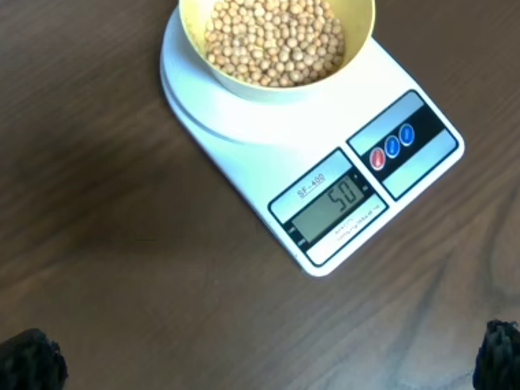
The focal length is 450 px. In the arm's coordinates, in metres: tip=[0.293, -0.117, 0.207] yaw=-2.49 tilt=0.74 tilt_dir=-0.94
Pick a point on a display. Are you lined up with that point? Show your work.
Display: pixel (337, 203)
Spot straight below the gripper: (261, 337)
Error right in the image ≈ 0.050 m
Error up in the image ≈ 0.089 m
Image right, in the arm's axes = (cos(yaw), sin(yaw)) = (cos(-2.49), sin(-2.49)) = (-0.795, -0.606)
Image up, in the arm's axes = (-sin(yaw), cos(yaw)) = (0.606, -0.795)
Move = error right × image right + error up × image up = 0.050 × (-0.795, -0.606) + 0.089 × (0.606, -0.795) = (0.014, -0.101) m
Target = tip + move = (0.293, -0.117) + (0.014, -0.101) = (0.307, -0.218) m
Distance to move = √(0.014² + (-0.101)²) = 0.102 m
Lined up (within 0.02 m)? 0.102 ≥ 0.02, so no
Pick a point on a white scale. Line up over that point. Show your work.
White scale: pixel (330, 158)
Spot straight below the gripper: (261, 337)
Error right in the image ≈ 0.045 m
Error up in the image ≈ 0.120 m
Image right, in the arm's axes = (cos(yaw), sin(yaw)) = (cos(-2.49), sin(-2.49)) = (-0.795, -0.606)
Image up, in the arm's axes = (-sin(yaw), cos(yaw)) = (0.606, -0.795)
Move = error right × image right + error up × image up = 0.045 × (-0.795, -0.606) + 0.120 × (0.606, -0.795) = (0.037, -0.123) m
Target = tip + move = (0.293, -0.117) + (0.037, -0.123) = (0.330, -0.240) m
Distance to move = √(0.037² + (-0.123)²) = 0.128 m
Lined up to begin with (within 0.02 m)? 0.128 ≥ 0.02, so no
